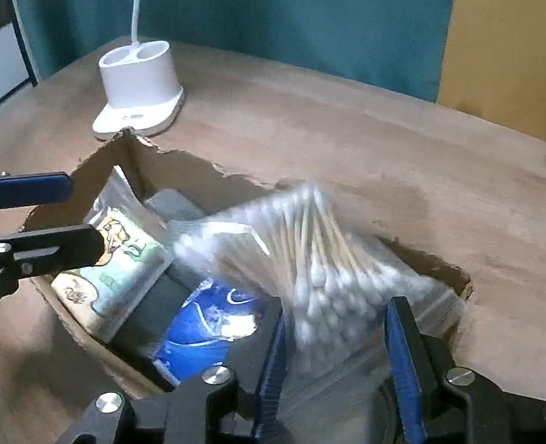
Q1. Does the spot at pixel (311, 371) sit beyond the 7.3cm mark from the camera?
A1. Yes

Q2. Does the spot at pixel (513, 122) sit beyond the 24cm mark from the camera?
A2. Yes

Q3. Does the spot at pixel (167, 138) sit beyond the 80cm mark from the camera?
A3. No

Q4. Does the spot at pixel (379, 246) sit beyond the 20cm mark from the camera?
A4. No

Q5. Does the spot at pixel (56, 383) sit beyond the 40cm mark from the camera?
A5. No

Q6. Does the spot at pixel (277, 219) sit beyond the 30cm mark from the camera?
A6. No

